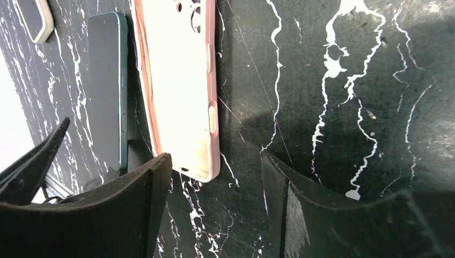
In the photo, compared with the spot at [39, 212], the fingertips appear higher.
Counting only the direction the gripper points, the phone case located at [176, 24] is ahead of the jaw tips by 8 cm.
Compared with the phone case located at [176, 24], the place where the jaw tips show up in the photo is lower.
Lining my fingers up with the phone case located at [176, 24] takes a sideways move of 3 cm to the left.
